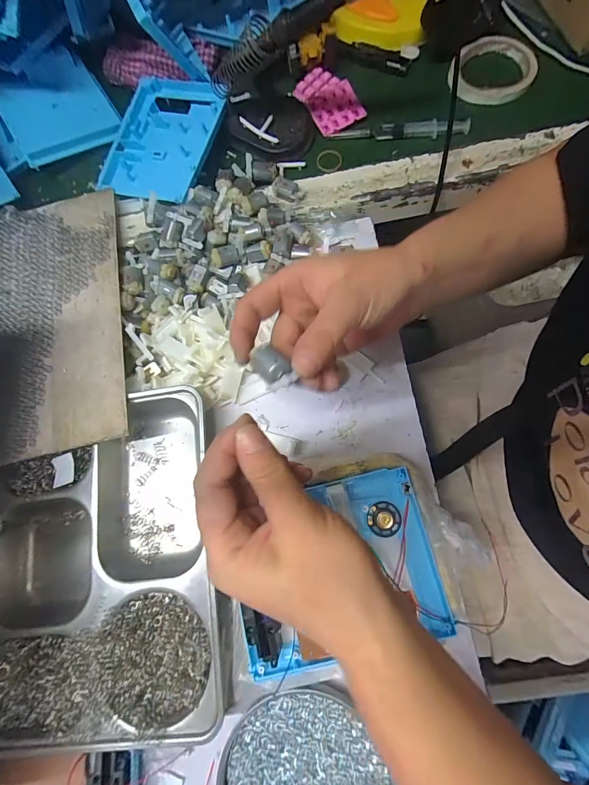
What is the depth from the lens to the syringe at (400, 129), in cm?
42.1
